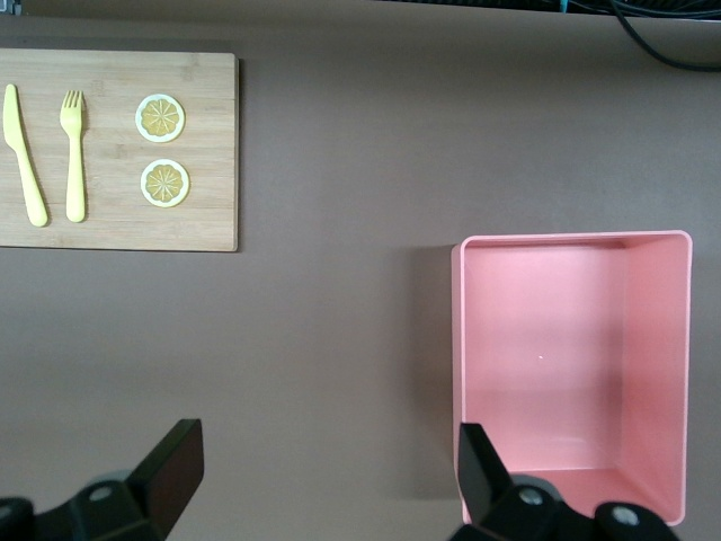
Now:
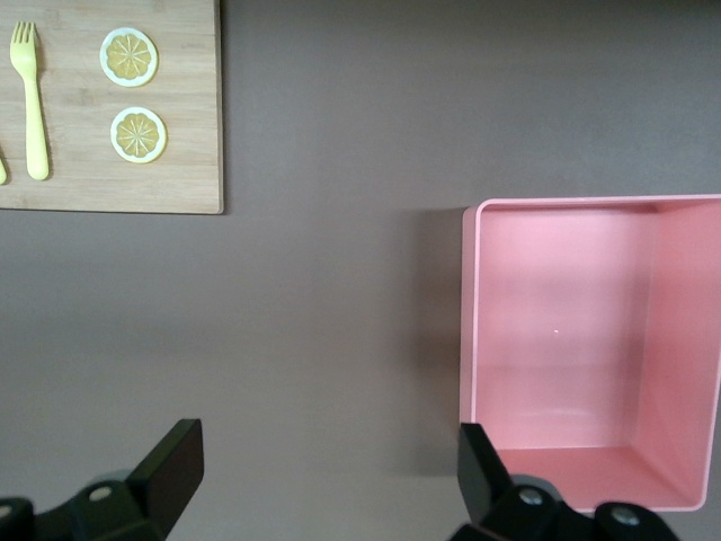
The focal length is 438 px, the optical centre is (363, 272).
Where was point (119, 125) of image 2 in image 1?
[149, 175]
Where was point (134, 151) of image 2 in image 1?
[160, 197]
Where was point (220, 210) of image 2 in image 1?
[234, 248]
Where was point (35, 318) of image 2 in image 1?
[61, 347]
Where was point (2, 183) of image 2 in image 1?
[43, 225]
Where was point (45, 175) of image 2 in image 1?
[81, 218]
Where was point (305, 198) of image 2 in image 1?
[310, 238]
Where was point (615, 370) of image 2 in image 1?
[597, 394]
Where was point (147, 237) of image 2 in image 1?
[167, 272]
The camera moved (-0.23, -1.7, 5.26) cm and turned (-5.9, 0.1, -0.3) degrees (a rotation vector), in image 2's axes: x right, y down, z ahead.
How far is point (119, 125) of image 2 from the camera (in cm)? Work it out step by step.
Same point in image 1: (149, 175)
Lens distortion: small
Without the rotation = (149, 175) rotated by (5.9, -0.1, 0.3) degrees = (142, 125)
Parallax in x = 142 − 119 = 23 px
Pixels from centre = 142 − 363 = -221 px
Depth = (focal length × move right − pixels from centre × move ahead) ÷ parallax = (438 × (-0.23) − (-221) × 5.26) ÷ 23 = (-100.74 − (-1162.46)) ÷ 23 = 1061.72 ÷ 23 = 46.2 cm
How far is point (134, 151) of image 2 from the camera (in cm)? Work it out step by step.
Same point in image 1: (160, 197)
Lens distortion: small
Without the rotation = (160, 197) rotated by (5.9, -0.1, 0.3) degrees = (155, 148)
Parallax in x = 155 − 134 = 21 px
Pixels from centre = 155 − 363 = -208 px
Depth = (focal length × move right − pixels from centre × move ahead) ÷ parallax = (438 × (-0.23) − (-208) × 5.26) ÷ 21 = (-100.74 − (-1094.08)) ÷ 21 = 993.34 ÷ 21 = 47.3 cm
